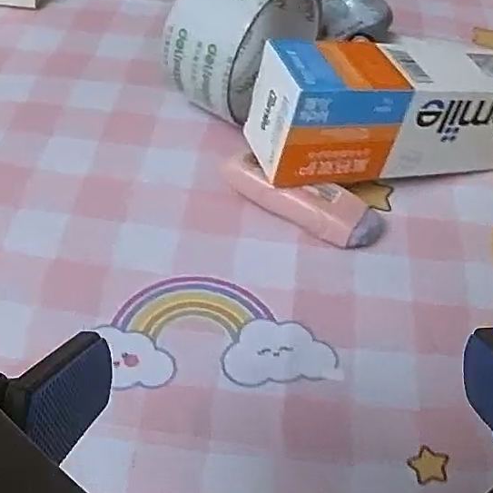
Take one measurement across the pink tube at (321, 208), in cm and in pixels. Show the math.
Actual size ≈ 8.0 cm
Edges: (230, 160), (378, 239)
Size in the image = √((378 - 230)² + (239 - 160)²) = 168 px
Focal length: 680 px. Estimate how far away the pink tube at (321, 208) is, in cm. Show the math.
Distance from the camera = focal length × actual size / size in the image = 680 × 8.0 / 168 = 32.4 cm
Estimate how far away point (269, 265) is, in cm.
30.0
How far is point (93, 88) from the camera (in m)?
0.380
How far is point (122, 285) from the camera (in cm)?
28.2
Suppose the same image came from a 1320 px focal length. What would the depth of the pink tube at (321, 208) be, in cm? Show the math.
Distance from the camera = focal length × actual size / size in the image = 1320 × 8.0 / 168 = 62.9 cm
